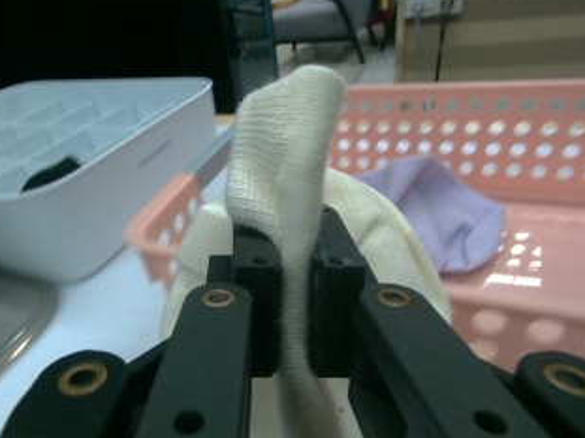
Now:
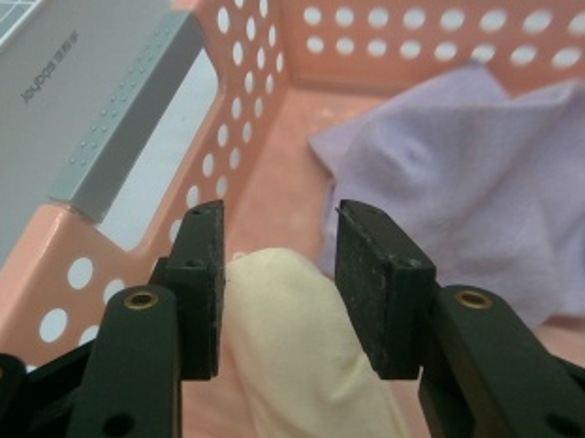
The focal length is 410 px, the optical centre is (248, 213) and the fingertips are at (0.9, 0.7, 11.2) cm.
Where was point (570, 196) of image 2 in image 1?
[447, 220]
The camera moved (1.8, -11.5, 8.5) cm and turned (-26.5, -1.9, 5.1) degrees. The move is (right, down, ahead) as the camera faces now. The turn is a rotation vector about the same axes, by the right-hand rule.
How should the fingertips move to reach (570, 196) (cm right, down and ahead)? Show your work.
Match in image 1: (447, 220)
Lens distortion: small
Corrected for the turn = (447, 220) rotated by (26.5, 1.9, -5.1) degrees = (480, -7)
Disparity in y = -7 - 196 = -203 px
Pixels from centre = -7 - 213 = -220 px
Depth = (focal length * move down - pixels from centre * move ahead) / disparity = (410 * (-11.5) - (-220) * 8.5) / (-203) = (-4715 - (-1870)) / (-203) = -2845 / (-203) = 14.0 cm
Right of the camera = (x - centre x) * depth / focal length = (570 - 248) * 14.0 / 410 = 11.0 cm
Down from the camera = (y - centre y) * depth / focal length = (196 - 213) * 14.0 / 410 = -0.6 cm
From the fingertips = (right, down, depth) - fingertips = (11.0, -0.6, 14.0) - (0.9, 0.7, 11.2) = (10.1, -1.3, 2.8) cm
Would the fingertips close on that exact spot? no
